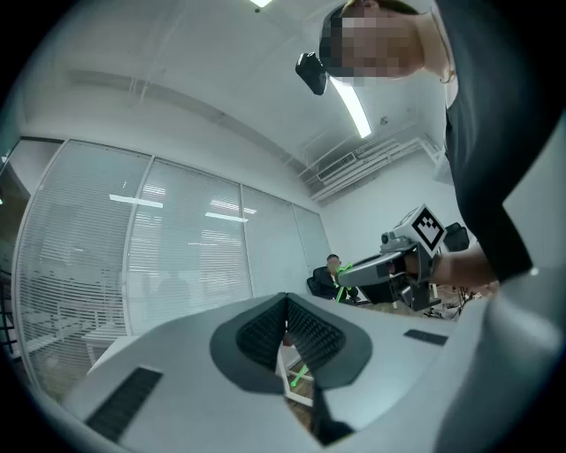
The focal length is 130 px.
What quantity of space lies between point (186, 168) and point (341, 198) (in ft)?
10.730

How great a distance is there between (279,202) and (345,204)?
6.029ft

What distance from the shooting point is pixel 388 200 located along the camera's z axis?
2504mm

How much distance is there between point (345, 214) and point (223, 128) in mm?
3136

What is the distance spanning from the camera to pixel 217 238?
1210mm

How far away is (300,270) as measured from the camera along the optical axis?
189.7 cm

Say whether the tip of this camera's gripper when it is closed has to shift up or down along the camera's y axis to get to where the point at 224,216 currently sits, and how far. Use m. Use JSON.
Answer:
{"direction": "up", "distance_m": 0.150}

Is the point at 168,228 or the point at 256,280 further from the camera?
the point at 256,280

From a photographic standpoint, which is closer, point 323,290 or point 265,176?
point 323,290

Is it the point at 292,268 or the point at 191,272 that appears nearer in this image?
the point at 191,272

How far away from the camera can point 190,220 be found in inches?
42.42

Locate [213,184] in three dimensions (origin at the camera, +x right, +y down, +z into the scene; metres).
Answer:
(-0.805, -0.474, 1.411)

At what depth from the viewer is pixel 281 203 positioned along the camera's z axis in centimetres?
227.2

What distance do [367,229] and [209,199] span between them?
300.4 cm

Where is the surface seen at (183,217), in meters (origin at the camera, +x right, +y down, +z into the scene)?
(-0.892, -0.072, 1.035)

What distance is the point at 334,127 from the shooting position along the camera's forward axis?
220.5cm

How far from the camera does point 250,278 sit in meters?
1.282

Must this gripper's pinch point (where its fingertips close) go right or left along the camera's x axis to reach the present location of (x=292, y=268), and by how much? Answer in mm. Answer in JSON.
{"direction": "right", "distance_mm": 120}

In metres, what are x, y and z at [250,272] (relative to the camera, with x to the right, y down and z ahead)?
(-0.332, 0.491, 1.307)

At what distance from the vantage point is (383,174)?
8.811 feet

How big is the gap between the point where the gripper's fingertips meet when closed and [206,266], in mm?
1177

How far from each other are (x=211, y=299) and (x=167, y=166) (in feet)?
4.430

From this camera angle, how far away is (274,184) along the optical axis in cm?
233.9

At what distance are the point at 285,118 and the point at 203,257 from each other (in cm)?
238.3

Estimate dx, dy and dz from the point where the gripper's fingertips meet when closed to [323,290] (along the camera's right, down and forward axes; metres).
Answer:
(0.536, 0.832, 1.549)

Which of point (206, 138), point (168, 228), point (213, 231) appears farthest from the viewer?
point (206, 138)

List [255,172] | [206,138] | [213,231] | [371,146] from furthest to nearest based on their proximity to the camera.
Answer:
[371,146] > [255,172] > [206,138] > [213,231]
